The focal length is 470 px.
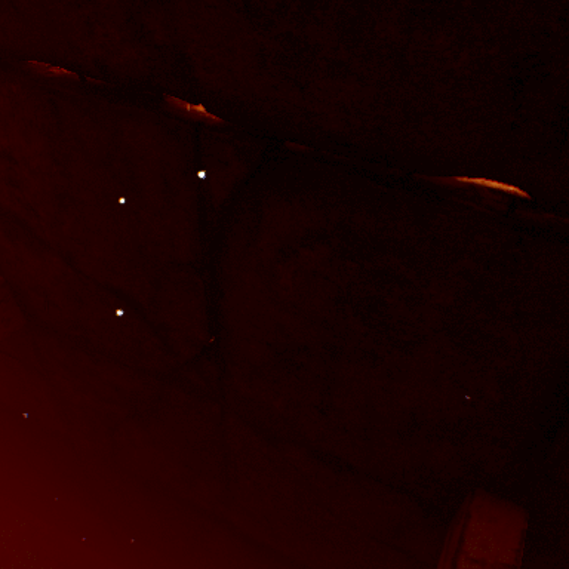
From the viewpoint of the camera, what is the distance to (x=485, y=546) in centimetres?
283

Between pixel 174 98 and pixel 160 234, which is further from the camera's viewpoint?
pixel 160 234

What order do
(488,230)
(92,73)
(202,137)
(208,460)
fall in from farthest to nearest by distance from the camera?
(208,460) > (92,73) > (202,137) > (488,230)

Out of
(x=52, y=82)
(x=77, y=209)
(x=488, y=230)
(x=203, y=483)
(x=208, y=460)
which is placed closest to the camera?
(x=488, y=230)

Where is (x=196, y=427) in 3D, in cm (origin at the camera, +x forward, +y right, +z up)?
(477, -89, -149)

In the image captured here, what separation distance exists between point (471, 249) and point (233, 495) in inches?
163

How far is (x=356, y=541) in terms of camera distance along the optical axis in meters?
4.44

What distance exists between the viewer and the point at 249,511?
5235mm

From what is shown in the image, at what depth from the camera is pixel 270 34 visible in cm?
220

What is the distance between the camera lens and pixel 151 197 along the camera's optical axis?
3254 millimetres

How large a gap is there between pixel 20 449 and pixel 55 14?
7.58 m

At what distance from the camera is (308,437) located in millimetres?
3936

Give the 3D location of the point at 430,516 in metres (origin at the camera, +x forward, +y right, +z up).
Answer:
(3.67, 1.23, -1.95)

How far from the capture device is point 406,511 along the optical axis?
12.5 ft

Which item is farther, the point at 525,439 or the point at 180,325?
the point at 180,325

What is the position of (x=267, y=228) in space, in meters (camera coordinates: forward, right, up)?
(2.98, -0.09, 0.32)

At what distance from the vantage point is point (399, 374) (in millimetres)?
3074

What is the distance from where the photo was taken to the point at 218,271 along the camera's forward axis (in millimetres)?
3401

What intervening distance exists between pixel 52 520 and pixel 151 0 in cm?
1111

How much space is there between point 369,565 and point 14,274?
15.0 ft

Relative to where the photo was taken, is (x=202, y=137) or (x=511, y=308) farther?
(x=202, y=137)

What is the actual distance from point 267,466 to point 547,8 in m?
4.11

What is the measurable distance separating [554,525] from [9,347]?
5993 mm
